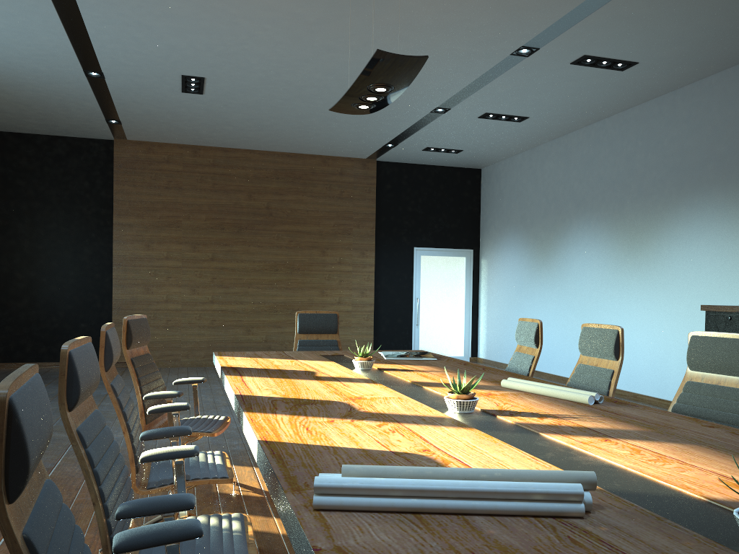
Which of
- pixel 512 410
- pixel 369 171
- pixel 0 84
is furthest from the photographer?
pixel 369 171

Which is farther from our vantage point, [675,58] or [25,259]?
[25,259]

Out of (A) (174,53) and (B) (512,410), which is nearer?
(B) (512,410)

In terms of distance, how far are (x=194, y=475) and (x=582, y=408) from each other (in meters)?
1.79

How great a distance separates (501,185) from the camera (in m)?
11.5

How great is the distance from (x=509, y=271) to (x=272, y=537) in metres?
8.55

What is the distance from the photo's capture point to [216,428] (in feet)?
13.2

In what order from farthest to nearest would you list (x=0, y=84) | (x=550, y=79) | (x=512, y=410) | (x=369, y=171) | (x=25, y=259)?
(x=369, y=171) > (x=25, y=259) > (x=0, y=84) > (x=550, y=79) > (x=512, y=410)

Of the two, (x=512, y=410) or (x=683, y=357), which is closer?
(x=512, y=410)

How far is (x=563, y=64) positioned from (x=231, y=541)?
20.1ft

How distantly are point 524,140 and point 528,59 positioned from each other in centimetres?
348

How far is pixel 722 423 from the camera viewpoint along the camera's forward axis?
10.1 feet

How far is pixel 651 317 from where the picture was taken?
7.77m

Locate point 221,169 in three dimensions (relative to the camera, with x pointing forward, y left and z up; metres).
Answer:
(10.79, 2.50, 2.31)

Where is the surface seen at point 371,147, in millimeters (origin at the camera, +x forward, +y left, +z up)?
(10614, -30, 2641)

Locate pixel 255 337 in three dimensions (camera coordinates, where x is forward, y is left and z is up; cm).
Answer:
(1102, 196, -54)

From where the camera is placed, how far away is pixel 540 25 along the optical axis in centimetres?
573

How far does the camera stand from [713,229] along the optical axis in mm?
6876

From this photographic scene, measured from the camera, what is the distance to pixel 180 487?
2.46 meters

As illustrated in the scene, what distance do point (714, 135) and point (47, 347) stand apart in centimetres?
977

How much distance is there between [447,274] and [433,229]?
886 mm

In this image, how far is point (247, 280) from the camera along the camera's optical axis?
11.0m

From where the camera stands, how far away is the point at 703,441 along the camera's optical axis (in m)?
2.20
